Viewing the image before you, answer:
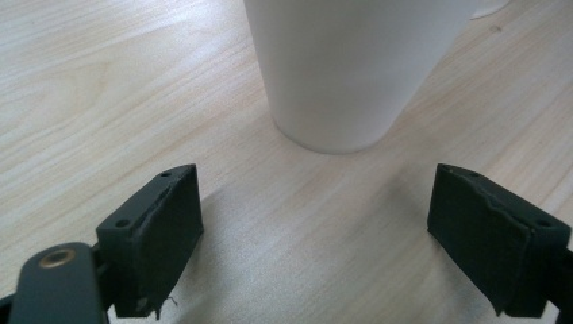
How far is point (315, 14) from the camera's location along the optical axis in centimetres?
6.2

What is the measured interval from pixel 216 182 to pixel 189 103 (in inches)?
1.66

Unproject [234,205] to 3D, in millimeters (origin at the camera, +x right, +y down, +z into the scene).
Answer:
(-19, 16, 108)

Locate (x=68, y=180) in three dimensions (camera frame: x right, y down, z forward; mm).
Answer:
(-84, 7, 112)

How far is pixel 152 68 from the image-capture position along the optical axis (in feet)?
0.461

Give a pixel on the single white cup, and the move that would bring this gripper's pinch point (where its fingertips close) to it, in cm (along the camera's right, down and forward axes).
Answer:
(345,66), offset (0.5, -3.2, -4.0)

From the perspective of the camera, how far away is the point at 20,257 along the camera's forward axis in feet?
0.324

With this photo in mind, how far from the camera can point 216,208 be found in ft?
0.353

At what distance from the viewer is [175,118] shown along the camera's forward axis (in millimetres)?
127

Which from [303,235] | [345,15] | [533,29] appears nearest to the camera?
[345,15]

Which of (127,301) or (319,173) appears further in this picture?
(319,173)

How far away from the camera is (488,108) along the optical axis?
0.428 ft

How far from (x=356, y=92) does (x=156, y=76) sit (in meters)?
0.100

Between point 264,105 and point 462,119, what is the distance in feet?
0.286

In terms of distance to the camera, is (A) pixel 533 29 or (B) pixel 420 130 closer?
(B) pixel 420 130

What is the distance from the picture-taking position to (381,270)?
98mm

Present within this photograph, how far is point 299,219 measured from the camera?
106mm

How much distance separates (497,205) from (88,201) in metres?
0.129
